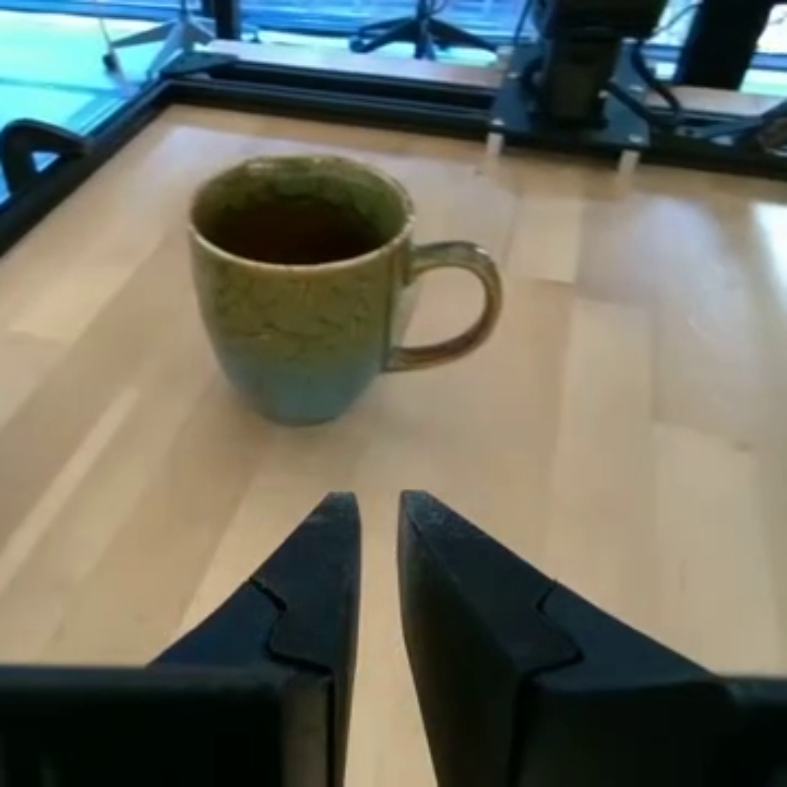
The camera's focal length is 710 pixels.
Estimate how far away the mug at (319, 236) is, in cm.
35.2
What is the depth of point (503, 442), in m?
0.363
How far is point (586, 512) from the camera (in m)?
0.330
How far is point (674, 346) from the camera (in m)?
0.413
